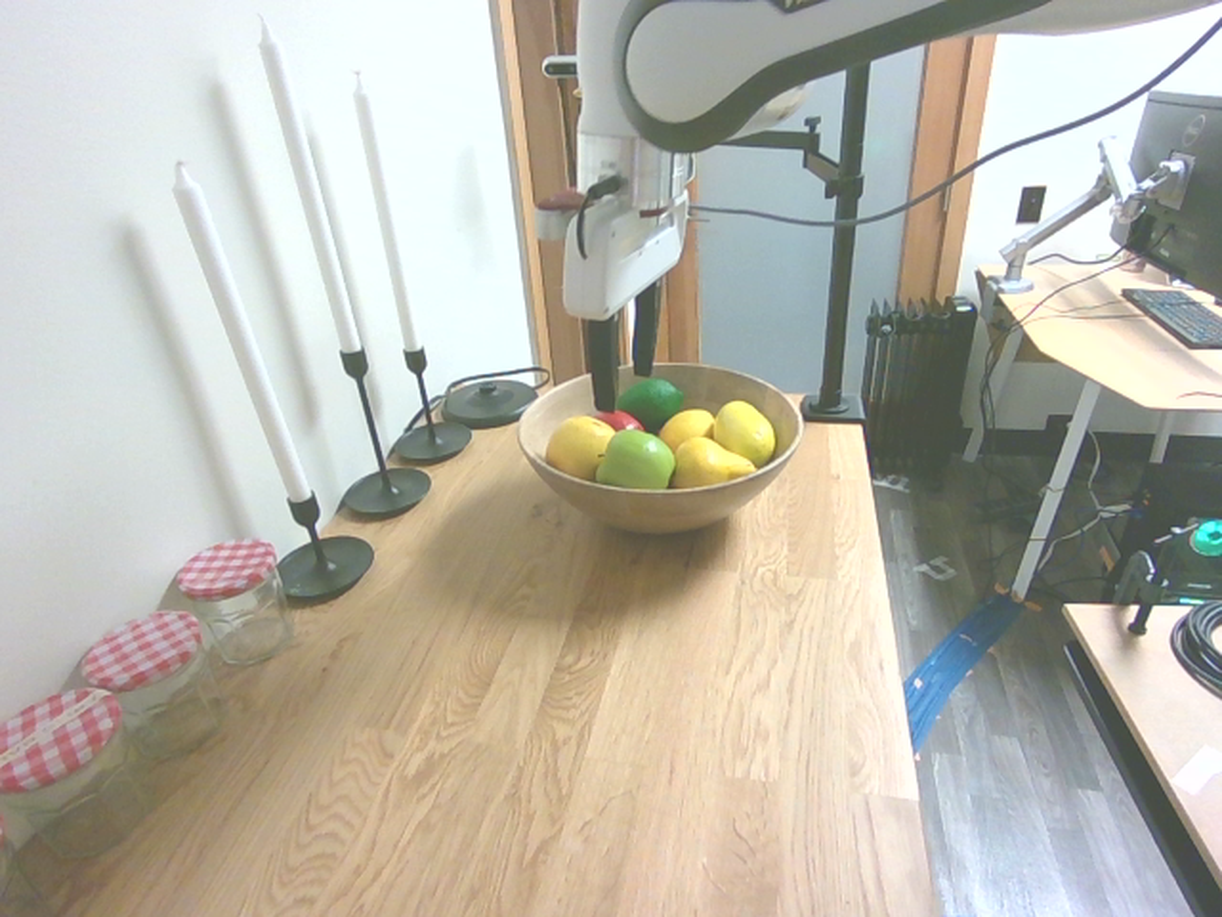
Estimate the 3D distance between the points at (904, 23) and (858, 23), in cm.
2.3
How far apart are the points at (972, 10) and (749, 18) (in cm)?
11.4
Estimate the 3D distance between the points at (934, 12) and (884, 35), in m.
0.025
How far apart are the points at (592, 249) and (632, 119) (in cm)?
10.5
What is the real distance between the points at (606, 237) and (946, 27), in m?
0.246
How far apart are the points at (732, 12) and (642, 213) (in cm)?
19.6
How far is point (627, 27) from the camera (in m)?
0.444
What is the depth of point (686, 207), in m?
0.692
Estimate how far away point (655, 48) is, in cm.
43.4
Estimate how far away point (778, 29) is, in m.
0.413
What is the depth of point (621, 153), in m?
0.565
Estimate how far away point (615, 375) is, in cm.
64.3
